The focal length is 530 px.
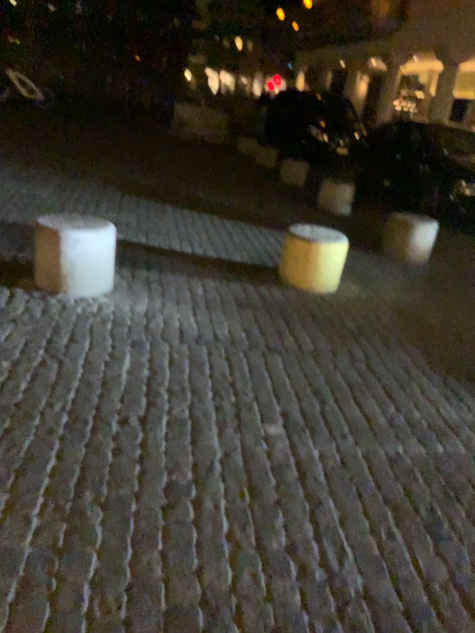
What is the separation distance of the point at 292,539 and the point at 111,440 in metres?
0.80

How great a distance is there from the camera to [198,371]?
2.78m

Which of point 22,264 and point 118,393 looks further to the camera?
point 22,264

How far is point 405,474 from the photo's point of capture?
219cm

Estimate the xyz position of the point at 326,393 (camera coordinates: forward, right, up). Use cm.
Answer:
(276, 47, -43)

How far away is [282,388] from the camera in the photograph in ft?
8.98

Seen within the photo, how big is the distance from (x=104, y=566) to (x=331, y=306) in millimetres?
2811

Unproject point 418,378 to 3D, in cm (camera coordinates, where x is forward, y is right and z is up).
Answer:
(311, 106, -40)

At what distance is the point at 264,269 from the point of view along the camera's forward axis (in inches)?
180

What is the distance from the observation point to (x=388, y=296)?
14.7 ft

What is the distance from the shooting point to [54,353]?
106 inches

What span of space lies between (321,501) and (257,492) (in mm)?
240

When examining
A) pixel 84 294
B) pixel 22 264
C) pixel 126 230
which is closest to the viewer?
pixel 84 294

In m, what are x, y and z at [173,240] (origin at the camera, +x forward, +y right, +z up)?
(4.86, -0.58, 0.64)

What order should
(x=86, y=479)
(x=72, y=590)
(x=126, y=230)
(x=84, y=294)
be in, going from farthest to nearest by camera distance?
(x=126, y=230) → (x=84, y=294) → (x=86, y=479) → (x=72, y=590)

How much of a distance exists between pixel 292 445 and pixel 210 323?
50.9 inches

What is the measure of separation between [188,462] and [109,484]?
1.06ft

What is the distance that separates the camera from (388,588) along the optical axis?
1.64 m

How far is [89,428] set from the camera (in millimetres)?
2166

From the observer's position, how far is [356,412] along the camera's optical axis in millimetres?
2609

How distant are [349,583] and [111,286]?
2518 millimetres

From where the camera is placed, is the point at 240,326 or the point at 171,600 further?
the point at 240,326

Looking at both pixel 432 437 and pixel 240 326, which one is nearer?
pixel 432 437
